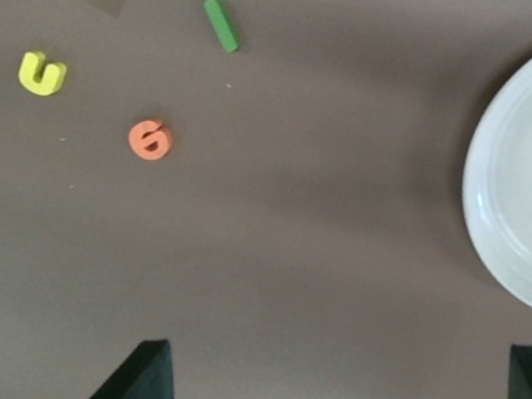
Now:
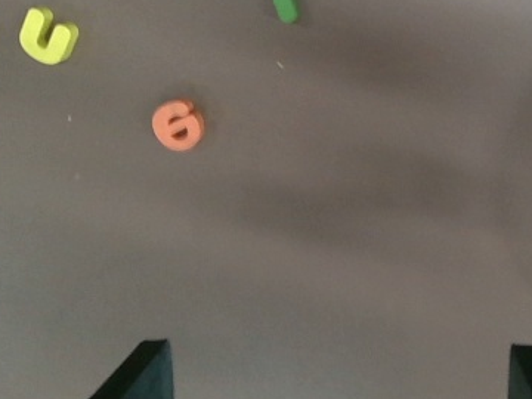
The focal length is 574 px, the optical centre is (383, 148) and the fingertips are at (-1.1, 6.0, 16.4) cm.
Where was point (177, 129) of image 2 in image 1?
[149, 142]
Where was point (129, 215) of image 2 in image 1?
[115, 216]
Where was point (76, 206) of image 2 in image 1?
[72, 211]
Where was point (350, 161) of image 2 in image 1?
[292, 160]
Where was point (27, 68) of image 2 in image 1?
[26, 100]
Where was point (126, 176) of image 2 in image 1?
[111, 184]
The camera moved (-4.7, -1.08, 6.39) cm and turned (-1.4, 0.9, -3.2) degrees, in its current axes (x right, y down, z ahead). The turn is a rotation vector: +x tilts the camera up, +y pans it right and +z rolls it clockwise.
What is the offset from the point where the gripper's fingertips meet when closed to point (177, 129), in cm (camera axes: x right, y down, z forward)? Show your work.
Match in image 1: (149, 142)
Lens distortion: small
Without the rotation = (149, 142) rotated by (1.4, -0.9, 3.2) degrees = (139, 114)
Disparity in x = 139 − 177 = -38 px
Pixels from centre = 139 − 383 = -244 px
Depth = (focal length × move right − pixels from centre × move ahead) / disparity = (574 × (-4.7) − (-244) × 6.39) / (-38) = (-2697.8 − (-1559.16)) / (-38) = -1138.64 / (-38) = 30.0 cm
Right of the camera = (x − centre x) × depth / focal length = (177 − 383) × 30.0 / 574 = -10.8 cm
Down from the camera = (y − centre y) × depth / focal length = (129 − 148) × 30.0 / 574 = -1.0 cm
Offset = (right, down, depth) − fingertips = (-10.8, -1.0, 30.0) − (-1.1, 6.0, 16.4) = (-9.7, -7.0, 13.6) cm
Would the fingertips close on that exact spot? no
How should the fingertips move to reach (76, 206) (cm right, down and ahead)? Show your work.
Match in image 1: (72, 211)
Lens distortion: small
Without the rotation = (72, 211) rotated by (1.4, -0.9, 3.2) degrees = (58, 180)
Disparity in y = 180 − 206 = -26 px
Pixels from centre = 180 − 148 = 32 px
Depth = (focal length × move down − pixels from centre × move ahead) / disparity = (574 × (-1.08) − 32 × 6.39) / (-26) = (-619.92 − 204.48) / (-26) = -824.4 / (-26) = 31.7 cm
Right of the camera = (x − centre x) × depth / focal length = (76 − 383) × 31.7 / 574 = -17.0 cm
Down from the camera = (y − centre y) × depth / focal length = (206 − 148) × 31.7 / 574 = 3.2 cm
Offset = (right, down, depth) − fingertips = (-17.0, 3.2, 31.7) − (-1.1, 6.0, 16.4) = (-15.9, -2.8, 15.3) cm
Would the fingertips close on that exact spot? no
